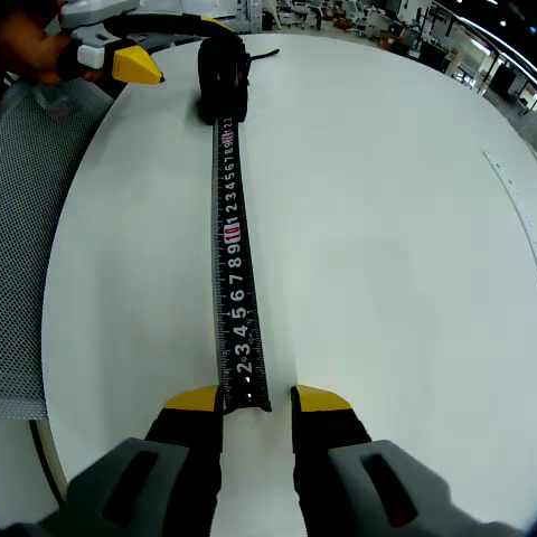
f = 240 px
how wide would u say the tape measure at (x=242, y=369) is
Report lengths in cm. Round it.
2
